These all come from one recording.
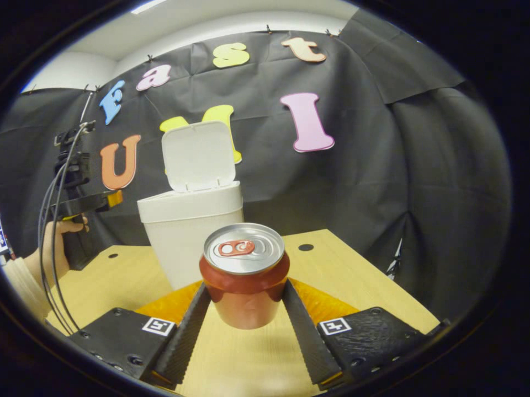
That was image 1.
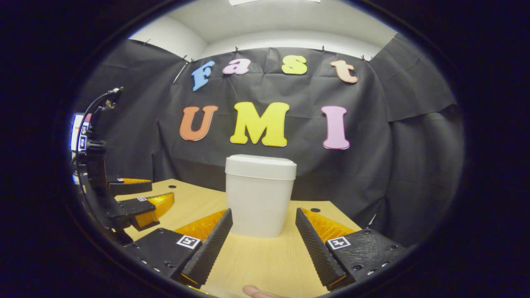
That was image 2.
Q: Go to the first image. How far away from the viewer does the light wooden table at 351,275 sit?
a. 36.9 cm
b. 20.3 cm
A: a
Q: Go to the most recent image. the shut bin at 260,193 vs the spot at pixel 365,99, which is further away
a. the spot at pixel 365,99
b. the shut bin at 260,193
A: a
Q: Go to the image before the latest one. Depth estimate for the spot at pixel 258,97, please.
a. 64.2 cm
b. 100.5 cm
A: a
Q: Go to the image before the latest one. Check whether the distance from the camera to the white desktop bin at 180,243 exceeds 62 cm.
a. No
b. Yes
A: a
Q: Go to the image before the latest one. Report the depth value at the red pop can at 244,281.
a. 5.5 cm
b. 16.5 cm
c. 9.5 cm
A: c
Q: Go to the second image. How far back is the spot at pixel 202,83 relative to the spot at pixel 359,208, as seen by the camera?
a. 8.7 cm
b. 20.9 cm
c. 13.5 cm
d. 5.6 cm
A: b
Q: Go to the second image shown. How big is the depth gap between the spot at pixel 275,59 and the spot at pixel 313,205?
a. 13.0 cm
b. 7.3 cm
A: a
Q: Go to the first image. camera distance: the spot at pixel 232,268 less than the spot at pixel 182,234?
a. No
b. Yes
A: b
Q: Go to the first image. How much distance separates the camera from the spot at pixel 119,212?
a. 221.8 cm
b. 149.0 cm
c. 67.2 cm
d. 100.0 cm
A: c
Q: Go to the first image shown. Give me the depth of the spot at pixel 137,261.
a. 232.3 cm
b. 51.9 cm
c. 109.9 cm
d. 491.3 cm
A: b
